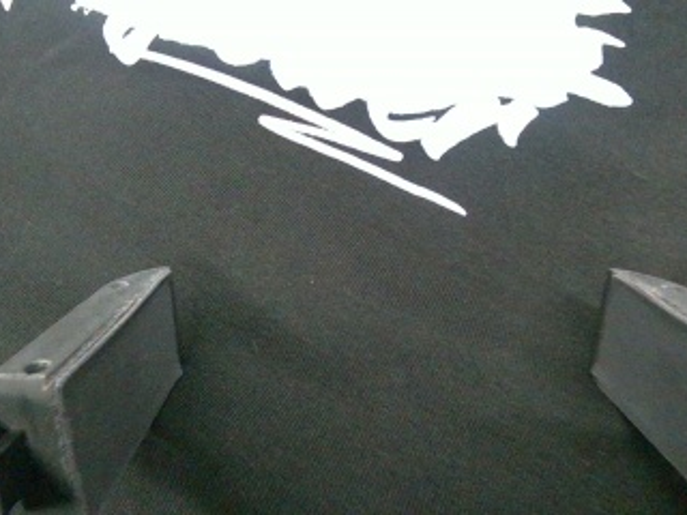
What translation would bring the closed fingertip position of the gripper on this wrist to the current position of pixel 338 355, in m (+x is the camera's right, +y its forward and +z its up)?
(-0.010, -0.018, -0.013)

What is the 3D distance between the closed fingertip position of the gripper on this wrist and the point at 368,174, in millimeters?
27

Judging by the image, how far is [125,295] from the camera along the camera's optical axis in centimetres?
7.9

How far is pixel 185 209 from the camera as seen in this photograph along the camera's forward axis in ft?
0.380

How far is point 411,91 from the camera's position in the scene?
0.128 m

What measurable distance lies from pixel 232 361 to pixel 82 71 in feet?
0.374

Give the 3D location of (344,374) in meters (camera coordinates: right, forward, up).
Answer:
(0.000, 0.093, -0.023)

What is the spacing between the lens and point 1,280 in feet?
0.357

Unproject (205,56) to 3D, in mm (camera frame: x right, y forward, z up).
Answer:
(-43, 143, 62)

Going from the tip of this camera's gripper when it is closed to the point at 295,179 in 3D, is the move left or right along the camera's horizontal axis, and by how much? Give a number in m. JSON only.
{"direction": "left", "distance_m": 0.021}

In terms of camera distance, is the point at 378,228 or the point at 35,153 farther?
the point at 35,153

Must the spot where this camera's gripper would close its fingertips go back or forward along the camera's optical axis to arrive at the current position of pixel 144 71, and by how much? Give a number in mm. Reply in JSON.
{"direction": "forward", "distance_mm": 33}

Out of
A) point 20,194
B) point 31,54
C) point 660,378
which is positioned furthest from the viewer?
point 31,54

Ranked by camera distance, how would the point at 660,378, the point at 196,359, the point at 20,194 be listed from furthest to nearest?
the point at 20,194 → the point at 196,359 → the point at 660,378

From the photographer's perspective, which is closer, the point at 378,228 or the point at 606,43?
the point at 378,228

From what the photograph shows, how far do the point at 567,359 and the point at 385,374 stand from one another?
0.118 ft

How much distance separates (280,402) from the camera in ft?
0.301

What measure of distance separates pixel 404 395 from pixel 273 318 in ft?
0.101

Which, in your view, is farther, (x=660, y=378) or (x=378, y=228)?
(x=378, y=228)

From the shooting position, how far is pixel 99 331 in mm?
68

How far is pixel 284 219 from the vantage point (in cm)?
11.2

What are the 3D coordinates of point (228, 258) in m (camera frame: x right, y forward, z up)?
(-0.026, 0.106, 0.000)

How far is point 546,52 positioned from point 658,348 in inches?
3.61

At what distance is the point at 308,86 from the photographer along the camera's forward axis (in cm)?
13.2

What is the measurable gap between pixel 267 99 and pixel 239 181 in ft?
0.093

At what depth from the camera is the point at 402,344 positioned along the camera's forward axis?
0.311 ft

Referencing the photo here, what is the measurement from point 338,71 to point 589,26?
0.244 ft
